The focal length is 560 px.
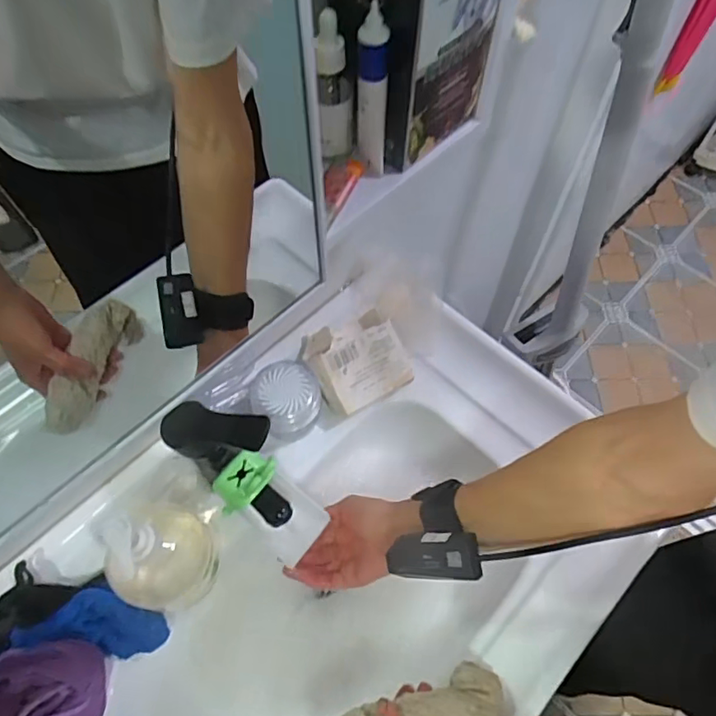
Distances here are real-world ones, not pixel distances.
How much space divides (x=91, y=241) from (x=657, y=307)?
143.2 cm

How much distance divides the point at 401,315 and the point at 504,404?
14.8cm

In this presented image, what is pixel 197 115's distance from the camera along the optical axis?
498 millimetres

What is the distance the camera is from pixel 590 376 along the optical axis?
146.0 cm

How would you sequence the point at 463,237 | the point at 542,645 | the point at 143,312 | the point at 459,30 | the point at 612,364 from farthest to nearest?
the point at 612,364 → the point at 463,237 → the point at 143,312 → the point at 542,645 → the point at 459,30

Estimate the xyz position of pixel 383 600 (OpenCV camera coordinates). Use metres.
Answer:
(0.026, 0.253, 0.581)

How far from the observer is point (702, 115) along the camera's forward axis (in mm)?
1705

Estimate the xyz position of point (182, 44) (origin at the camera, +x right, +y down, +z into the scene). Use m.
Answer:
(-0.141, -0.251, 0.446)

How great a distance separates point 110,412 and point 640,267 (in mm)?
1554

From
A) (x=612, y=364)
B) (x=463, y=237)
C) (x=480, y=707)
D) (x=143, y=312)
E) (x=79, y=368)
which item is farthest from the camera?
(x=612, y=364)

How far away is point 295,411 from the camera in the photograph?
1.756ft

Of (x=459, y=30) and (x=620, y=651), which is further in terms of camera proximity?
(x=620, y=651)

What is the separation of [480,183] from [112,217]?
593 mm

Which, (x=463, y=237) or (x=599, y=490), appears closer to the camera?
(x=599, y=490)

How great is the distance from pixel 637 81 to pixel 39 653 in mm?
768

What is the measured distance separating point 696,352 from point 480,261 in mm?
745

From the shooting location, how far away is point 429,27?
0.32m

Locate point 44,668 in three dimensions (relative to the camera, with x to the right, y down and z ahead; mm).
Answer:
(-240, 237, 425)

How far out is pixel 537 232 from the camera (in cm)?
112.1

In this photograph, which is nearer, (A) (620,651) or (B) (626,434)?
(B) (626,434)

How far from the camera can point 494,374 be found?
0.60 m

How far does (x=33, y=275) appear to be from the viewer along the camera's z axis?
65.96 inches

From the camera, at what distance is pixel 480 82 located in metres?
0.40
